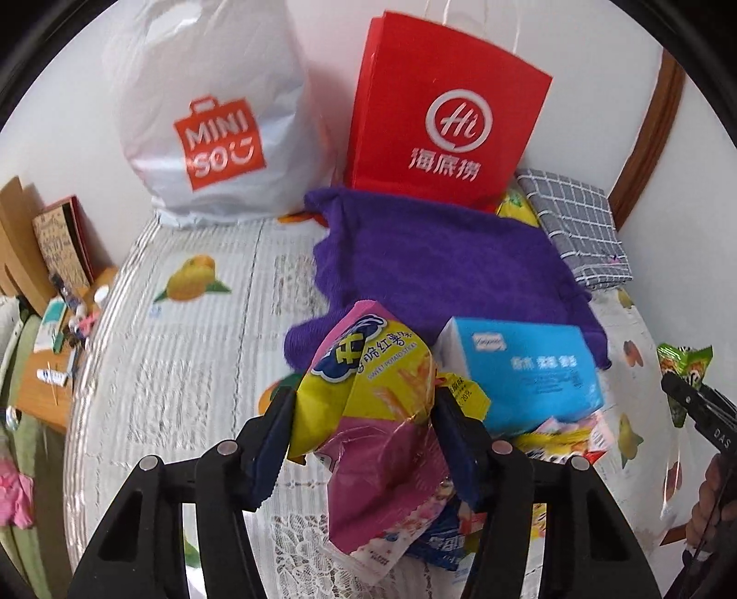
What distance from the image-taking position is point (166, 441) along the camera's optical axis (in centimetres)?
16.0

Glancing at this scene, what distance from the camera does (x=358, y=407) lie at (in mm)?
96

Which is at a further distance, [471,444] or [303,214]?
[303,214]

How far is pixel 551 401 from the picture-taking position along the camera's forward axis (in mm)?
169

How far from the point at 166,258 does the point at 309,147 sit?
0.206 metres

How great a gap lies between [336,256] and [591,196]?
1.968ft

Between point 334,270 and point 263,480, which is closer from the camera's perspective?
point 263,480

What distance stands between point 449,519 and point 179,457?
0.194m

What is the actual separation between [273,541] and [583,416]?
26.1 centimetres

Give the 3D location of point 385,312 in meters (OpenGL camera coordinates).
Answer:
(0.009, 0.003, -0.117)

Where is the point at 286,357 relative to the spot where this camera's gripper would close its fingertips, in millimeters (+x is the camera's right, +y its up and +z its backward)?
(-58, 7, -76)

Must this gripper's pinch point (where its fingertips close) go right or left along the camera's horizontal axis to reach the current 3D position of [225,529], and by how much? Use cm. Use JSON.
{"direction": "left", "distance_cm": 3.1}

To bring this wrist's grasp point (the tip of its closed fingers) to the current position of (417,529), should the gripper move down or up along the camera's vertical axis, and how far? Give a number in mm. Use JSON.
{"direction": "down", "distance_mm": 81}

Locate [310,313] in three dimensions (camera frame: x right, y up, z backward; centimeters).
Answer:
(-4.7, 0.6, -25.0)

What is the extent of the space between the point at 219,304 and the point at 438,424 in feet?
0.731

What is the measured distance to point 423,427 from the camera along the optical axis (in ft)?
0.331

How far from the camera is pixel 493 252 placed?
1.181 feet

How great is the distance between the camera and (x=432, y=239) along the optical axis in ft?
1.143

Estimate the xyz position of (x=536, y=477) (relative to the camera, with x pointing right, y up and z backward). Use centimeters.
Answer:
(5.2, -4.7, -6.3)

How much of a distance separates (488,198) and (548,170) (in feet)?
0.852

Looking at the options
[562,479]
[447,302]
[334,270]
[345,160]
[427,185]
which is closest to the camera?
[562,479]

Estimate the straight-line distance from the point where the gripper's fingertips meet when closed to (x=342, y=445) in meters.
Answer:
0.038

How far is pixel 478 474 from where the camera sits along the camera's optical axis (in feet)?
0.218

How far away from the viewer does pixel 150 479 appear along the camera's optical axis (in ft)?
0.177

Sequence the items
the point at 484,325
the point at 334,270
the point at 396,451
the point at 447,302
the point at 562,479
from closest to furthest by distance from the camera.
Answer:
the point at 562,479
the point at 396,451
the point at 484,325
the point at 334,270
the point at 447,302

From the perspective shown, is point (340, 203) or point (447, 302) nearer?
point (447, 302)

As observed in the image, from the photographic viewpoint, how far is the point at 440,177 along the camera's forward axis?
32.9cm
